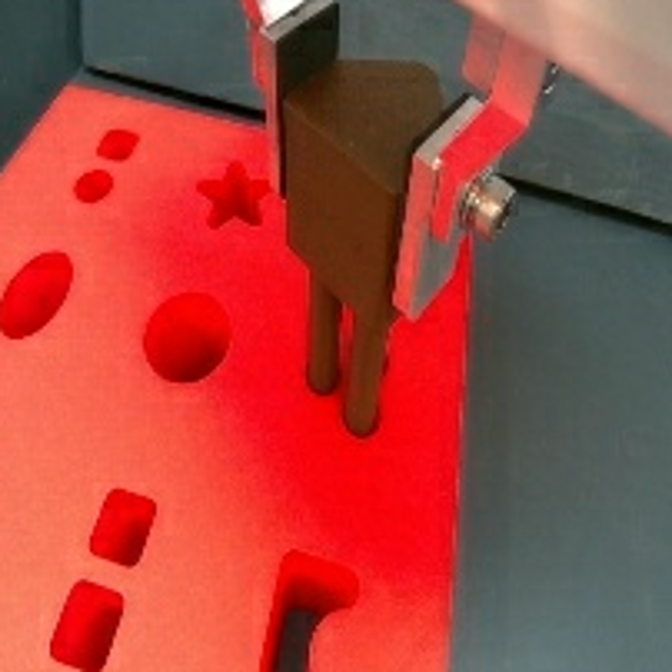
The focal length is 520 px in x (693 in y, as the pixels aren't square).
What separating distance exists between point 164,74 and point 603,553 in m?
0.34

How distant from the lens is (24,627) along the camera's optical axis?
0.518 ft

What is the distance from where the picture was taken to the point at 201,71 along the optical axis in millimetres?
358

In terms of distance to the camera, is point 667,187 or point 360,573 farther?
point 667,187

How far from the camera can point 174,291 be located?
221 millimetres

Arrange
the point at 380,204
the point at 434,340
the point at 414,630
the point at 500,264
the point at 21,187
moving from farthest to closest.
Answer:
the point at 500,264 > the point at 21,187 > the point at 434,340 > the point at 414,630 > the point at 380,204

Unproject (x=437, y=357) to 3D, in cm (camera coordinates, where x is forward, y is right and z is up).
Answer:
(21.5, 4.1, -0.7)

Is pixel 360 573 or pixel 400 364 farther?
pixel 400 364

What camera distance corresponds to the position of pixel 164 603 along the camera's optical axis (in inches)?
6.45

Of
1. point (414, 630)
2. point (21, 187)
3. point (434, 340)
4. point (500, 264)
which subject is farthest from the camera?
point (500, 264)

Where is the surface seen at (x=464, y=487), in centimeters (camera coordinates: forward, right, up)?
(24.2, 5.9, -5.2)

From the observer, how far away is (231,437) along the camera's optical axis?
0.19 meters

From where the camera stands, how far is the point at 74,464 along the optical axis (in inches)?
7.21

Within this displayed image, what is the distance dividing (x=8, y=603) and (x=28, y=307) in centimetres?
10.6

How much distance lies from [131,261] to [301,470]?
0.352ft

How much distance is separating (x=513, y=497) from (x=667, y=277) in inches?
6.25

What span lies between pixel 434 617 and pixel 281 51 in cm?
13.4

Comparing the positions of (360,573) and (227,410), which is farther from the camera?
(227,410)

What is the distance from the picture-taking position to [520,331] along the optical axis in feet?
0.94

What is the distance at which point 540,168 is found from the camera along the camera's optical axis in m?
0.34

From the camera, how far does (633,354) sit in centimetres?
28.5

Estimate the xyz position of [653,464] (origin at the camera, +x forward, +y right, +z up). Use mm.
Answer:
(254, 153, -46)

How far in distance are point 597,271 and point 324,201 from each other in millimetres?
237
